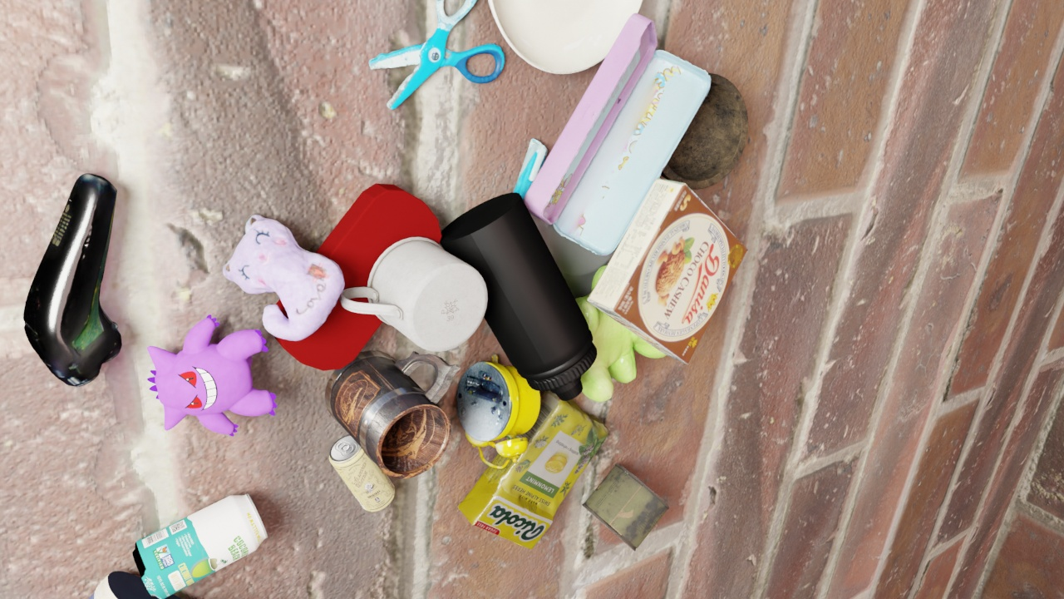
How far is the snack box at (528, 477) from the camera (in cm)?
91.1
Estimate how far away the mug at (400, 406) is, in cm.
70.7
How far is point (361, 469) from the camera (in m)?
0.741
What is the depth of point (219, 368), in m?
0.594
